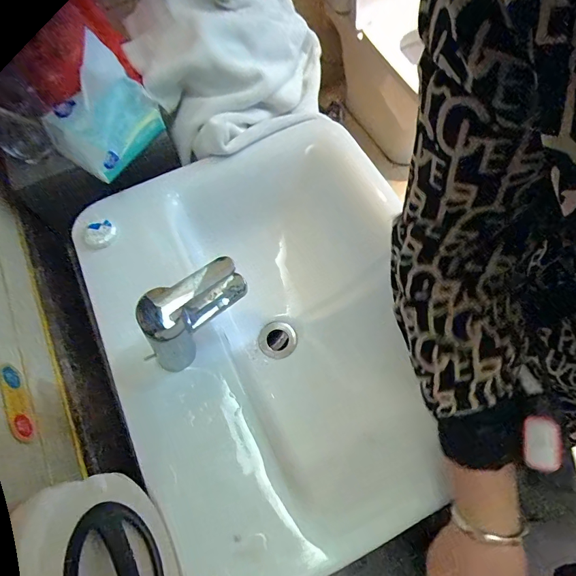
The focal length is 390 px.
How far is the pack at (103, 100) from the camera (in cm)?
49.5
